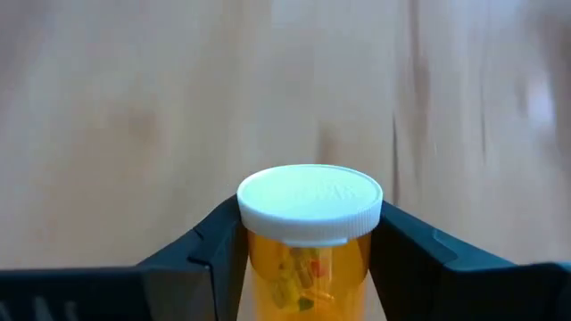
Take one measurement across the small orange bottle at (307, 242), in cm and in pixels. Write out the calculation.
True span ≈ 3.4 cm
Edges: (249, 242), (369, 242)
Span in pixels = 369 − 249 = 120 px
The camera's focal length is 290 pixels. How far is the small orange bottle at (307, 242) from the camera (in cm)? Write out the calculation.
Depth = focal length × true span ÷ span in pixels = 290 × 3.4 ÷ 120 = 8.2 cm
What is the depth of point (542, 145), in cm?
17.2
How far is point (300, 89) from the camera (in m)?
0.170
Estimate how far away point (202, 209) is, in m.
0.145
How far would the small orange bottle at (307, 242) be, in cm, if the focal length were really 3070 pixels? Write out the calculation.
Depth = focal length × true span ÷ span in pixels = 3070 × 3.4 ÷ 120 = 87.0 cm
